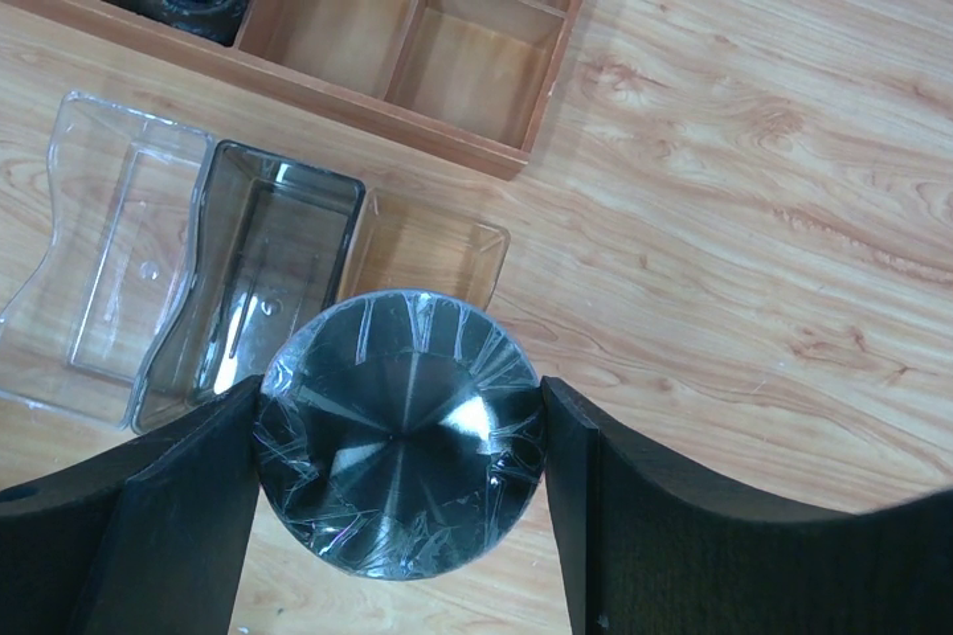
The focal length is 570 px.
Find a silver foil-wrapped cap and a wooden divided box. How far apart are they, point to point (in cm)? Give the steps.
Silver foil-wrapped cap: at (399, 433), depth ≈ 13.0 cm
Wooden divided box: at (430, 72), depth ≈ 36.1 cm
Difference across the image ≈ 18.1 cm
Depth difference = 36.1 - 13.0 = 23.1 cm
Distance = √(difference across the image² + depth difference²) = √(18.1² + 23.1²) = 29.3 cm
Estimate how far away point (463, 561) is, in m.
0.133
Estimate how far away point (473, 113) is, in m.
0.363
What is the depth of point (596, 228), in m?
0.373
